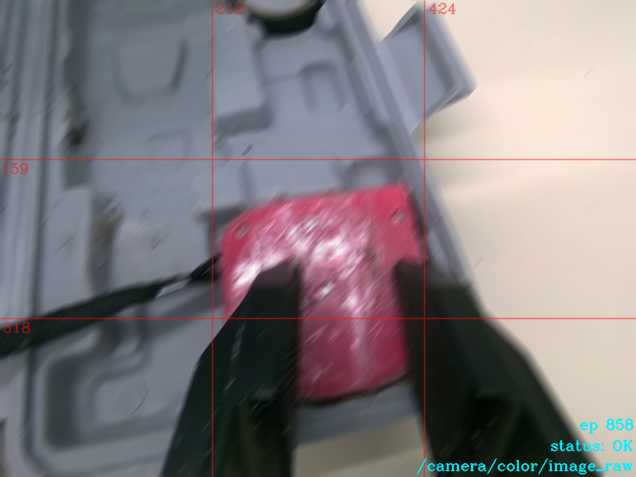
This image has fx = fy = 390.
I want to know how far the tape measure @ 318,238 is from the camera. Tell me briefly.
10.7 centimetres, roughly.

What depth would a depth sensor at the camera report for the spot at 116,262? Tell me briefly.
The camera is 12.1 centimetres from the spot at 116,262.

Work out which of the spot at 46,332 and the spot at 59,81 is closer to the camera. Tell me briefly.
The spot at 46,332 is closer to the camera.

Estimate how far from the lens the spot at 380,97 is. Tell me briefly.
It's roughly 13.0 centimetres from the lens.

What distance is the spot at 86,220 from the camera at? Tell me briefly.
Maybe 11.6 centimetres.

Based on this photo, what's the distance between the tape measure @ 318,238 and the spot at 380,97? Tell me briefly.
5.7 centimetres or so.

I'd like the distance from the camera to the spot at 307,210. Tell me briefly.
Approximately 11.1 centimetres.

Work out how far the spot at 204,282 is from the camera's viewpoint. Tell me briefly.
It's roughly 11.4 centimetres from the lens.

